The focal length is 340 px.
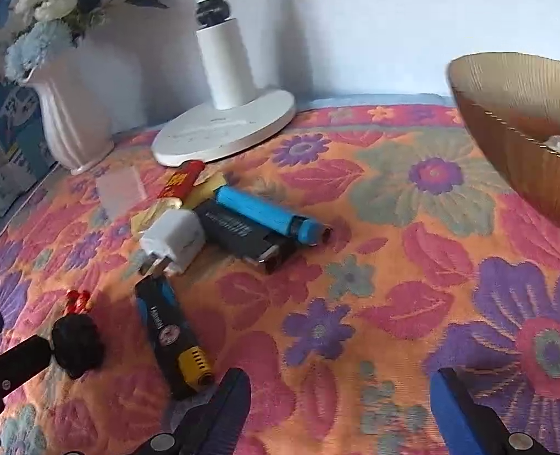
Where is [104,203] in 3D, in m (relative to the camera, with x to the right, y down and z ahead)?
(-0.148, -0.025, 0.258)

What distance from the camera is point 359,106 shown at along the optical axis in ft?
1.065

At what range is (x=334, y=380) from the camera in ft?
0.411

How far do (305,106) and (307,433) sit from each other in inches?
12.69

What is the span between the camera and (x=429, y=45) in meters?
0.326

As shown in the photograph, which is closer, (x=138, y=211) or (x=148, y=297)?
(x=148, y=297)

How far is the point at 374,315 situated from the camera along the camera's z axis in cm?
14.5

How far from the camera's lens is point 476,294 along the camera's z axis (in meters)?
0.137

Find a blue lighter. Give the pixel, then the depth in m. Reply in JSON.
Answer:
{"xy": [267, 216], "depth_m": 0.188}

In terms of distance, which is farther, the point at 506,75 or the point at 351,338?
the point at 506,75

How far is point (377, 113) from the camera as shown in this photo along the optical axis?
1.002ft

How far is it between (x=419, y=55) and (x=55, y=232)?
0.435 metres

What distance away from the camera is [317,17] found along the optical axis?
0.347 metres

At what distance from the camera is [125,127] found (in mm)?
531

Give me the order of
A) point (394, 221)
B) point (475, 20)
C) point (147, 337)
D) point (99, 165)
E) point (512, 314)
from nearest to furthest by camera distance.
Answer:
point (512, 314), point (147, 337), point (394, 221), point (475, 20), point (99, 165)

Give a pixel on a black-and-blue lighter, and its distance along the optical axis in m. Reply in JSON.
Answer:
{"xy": [171, 337], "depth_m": 0.150}

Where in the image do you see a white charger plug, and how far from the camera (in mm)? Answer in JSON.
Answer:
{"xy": [171, 238], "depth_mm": 185}

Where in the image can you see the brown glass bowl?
[553,183]

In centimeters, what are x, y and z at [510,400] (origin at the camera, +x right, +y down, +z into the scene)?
(8.8, 6.5, 9.6)

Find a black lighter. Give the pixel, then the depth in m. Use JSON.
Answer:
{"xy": [245, 238], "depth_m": 0.189}

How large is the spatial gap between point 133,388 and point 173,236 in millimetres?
85

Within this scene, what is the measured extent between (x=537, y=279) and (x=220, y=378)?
163 millimetres
